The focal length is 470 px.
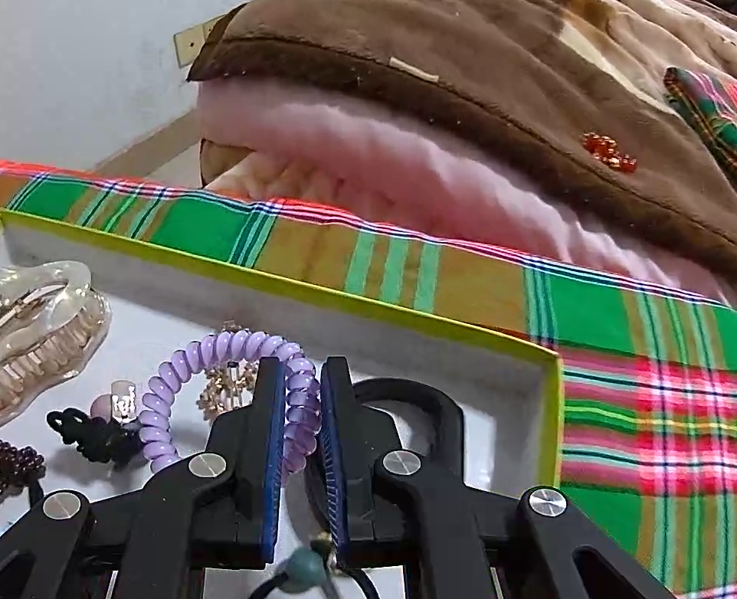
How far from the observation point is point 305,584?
0.132 metres

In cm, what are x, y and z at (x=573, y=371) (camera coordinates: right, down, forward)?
(9.0, 3.3, 19.1)

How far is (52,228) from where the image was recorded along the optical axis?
0.622ft

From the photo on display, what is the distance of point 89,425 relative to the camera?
5.29 inches

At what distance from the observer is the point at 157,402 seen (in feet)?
0.401

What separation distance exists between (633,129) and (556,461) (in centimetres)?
38.0

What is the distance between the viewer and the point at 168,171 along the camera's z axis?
104.3 centimetres

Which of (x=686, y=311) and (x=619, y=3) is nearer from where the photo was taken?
(x=686, y=311)

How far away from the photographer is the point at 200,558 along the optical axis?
0.068 meters

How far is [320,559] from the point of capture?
0.132m

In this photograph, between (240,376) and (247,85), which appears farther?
(247,85)

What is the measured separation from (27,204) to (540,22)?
20.56 inches

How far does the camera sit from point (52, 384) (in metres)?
0.167

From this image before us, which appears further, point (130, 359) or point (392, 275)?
point (392, 275)

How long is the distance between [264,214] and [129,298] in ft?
0.264

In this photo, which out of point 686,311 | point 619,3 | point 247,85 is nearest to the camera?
point 686,311

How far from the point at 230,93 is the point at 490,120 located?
222 mm

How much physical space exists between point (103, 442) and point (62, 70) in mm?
918

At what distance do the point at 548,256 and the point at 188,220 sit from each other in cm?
23.8

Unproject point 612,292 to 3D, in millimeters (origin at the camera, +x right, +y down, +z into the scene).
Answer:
(126, -1, 219)

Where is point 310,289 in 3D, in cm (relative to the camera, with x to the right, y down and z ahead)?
(-2.1, -0.3, 17.3)

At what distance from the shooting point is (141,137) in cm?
97.3

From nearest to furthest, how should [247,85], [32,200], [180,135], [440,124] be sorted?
1. [32,200]
2. [440,124]
3. [247,85]
4. [180,135]
